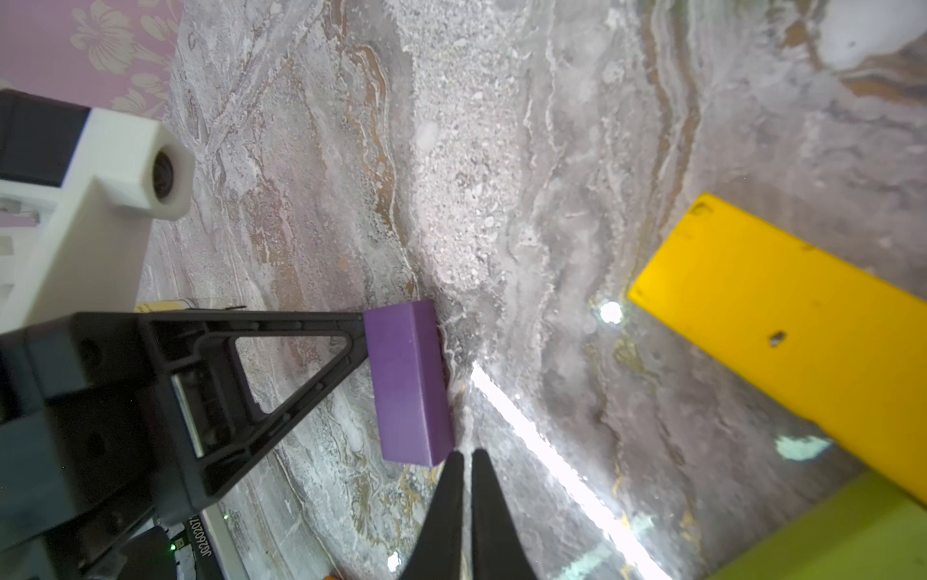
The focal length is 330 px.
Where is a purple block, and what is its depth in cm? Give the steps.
Position in the image: (403, 345)
Endpoints: (373, 390), (444, 380)
Span in the image = √((444 - 373)² + (390 - 380)²) = 72 px
Real span ≈ 3.1 cm
Depth = focal length × real span / span in the image = 330 × 3.1 / 72 = 14.2 cm
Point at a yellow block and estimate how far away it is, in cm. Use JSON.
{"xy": [806, 325], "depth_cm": 7.0}
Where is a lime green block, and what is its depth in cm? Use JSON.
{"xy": [848, 530], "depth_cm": 7.0}
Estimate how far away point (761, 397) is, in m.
0.085
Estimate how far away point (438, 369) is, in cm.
13.4
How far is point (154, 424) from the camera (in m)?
0.108
